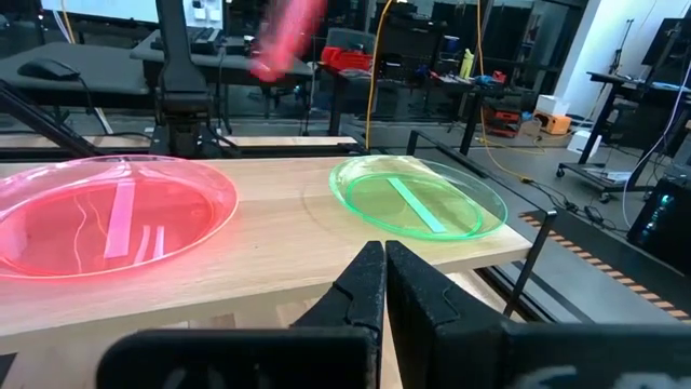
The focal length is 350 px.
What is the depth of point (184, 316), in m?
0.182
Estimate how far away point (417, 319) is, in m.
0.069
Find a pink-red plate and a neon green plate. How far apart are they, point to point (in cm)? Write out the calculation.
Pink-red plate: at (104, 215), depth: about 23.4 cm
Neon green plate: at (411, 195), depth: about 32.6 cm
Offset across the image: about 22.3 cm
Depth offset = 32.6 - 23.4 = 9.2 cm
Straight-line distance = sqrt(offset across the image^2 + depth offset^2) = sqrt(22.3^2 + 9.2^2) = 24.1 cm
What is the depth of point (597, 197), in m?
2.909
